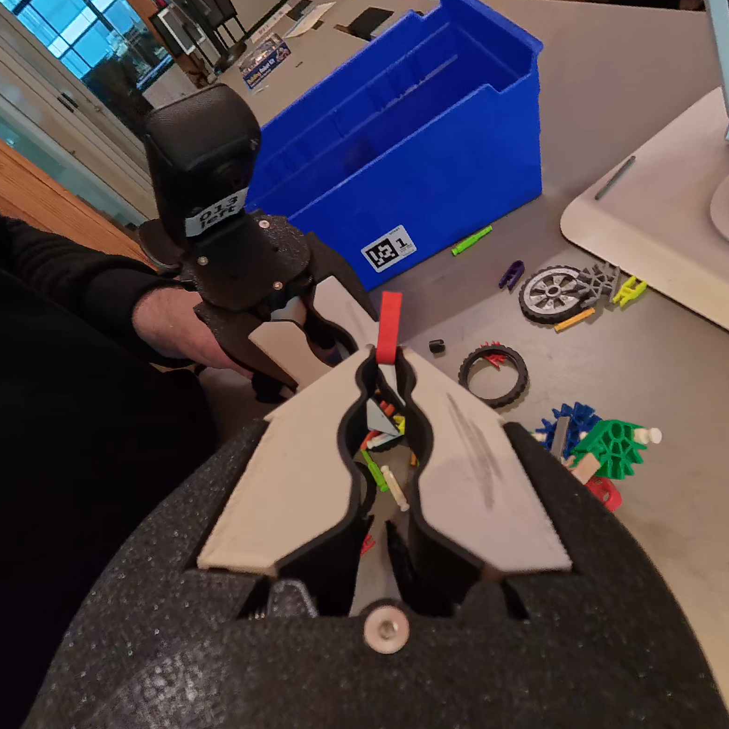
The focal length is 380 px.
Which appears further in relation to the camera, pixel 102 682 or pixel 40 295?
pixel 40 295

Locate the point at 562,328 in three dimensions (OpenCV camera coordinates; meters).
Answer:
(0.130, -0.023, 0.237)

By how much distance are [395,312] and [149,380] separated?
283 millimetres

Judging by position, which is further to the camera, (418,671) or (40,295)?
(40,295)

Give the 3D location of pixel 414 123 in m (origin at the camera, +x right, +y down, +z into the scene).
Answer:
(0.059, -0.263, 0.431)

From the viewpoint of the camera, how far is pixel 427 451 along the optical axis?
0.091 metres

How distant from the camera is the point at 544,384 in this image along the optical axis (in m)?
0.226

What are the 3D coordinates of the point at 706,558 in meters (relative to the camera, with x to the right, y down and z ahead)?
(0.149, 0.085, 0.147)

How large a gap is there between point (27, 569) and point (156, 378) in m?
0.170

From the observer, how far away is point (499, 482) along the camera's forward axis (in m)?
0.076

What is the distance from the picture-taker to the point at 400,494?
237mm

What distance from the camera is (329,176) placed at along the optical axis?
459 millimetres

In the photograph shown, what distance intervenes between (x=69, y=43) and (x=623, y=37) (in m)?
6.407

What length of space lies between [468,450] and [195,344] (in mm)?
247

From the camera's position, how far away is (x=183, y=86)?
4.422m

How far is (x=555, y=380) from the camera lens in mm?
224

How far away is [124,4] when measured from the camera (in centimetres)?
439.9

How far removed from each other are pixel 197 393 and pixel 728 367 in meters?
0.420

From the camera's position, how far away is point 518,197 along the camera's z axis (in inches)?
12.09

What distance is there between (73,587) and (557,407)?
29.8cm
